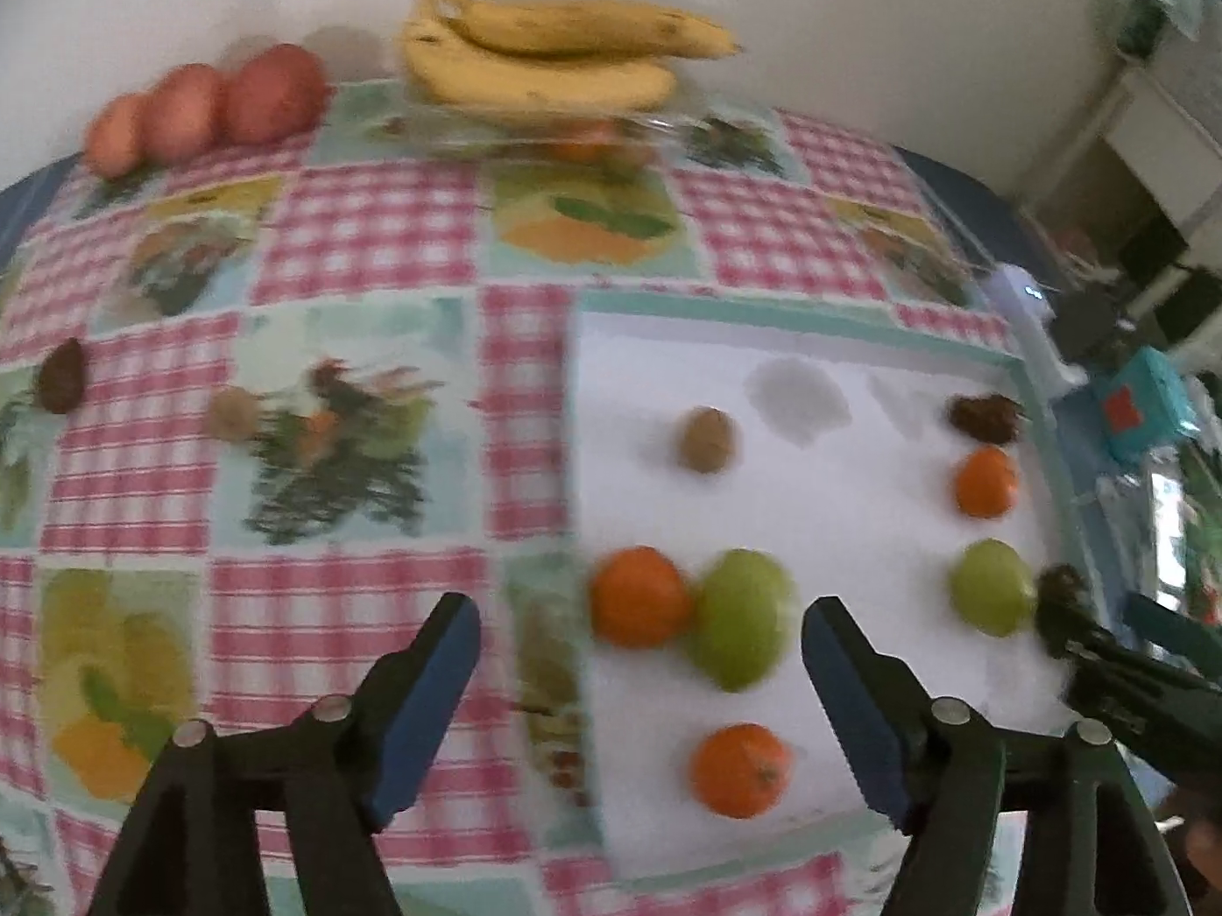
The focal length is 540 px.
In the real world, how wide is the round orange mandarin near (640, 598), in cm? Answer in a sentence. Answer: In reality, the round orange mandarin near (640, 598) is 3.4 centimeters wide.
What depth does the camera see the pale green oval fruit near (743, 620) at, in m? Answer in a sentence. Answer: The z-distance from the camera to the pale green oval fruit near (743, 620) is 0.173 meters.
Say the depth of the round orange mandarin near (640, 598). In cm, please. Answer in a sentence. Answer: The estimated depth of the round orange mandarin near (640, 598) from the camera is 17.1 centimeters.
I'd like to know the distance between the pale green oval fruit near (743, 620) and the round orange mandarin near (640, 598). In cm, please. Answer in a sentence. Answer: Going straight from the pale green oval fruit near (743, 620) to the round orange mandarin near (640, 598) covers 3.6 centimeters.
